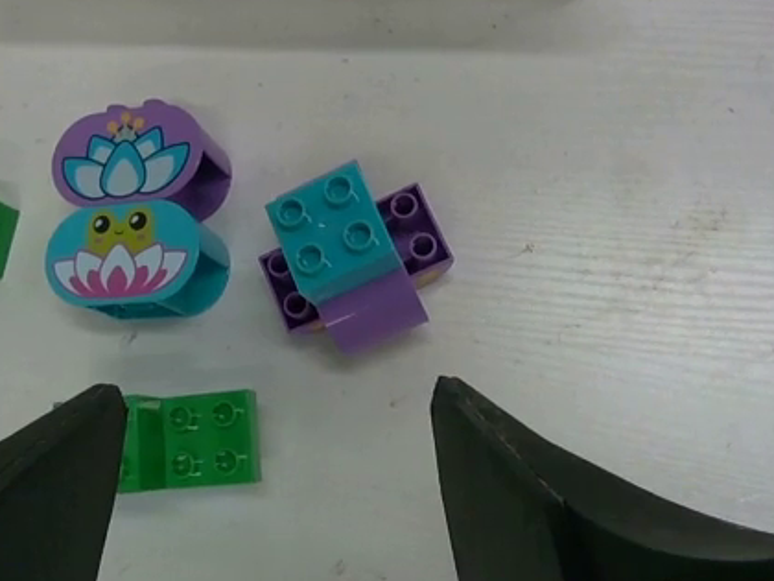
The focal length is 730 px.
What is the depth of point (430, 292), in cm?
26.7
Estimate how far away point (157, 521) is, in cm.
27.7
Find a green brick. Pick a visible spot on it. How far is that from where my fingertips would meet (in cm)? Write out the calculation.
Where the fingertips would meet: pixel (276, 396), depth ≈ 14.9 cm
Green brick: pixel (199, 439), depth ≈ 24.8 cm
Ahead = object depth - fingertip depth = 24.8 - 14.9 = 9.9 cm
Right of the fingertips ≈ -2.9 cm
Down from the fingertips ≈ 2.7 cm
Total distance = sqrt(ahead^2 + right^2 + down^2) = sqrt(9.9^2 + (-2.9)^2 + 2.7^2) = 10.7 cm
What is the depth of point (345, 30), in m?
0.296
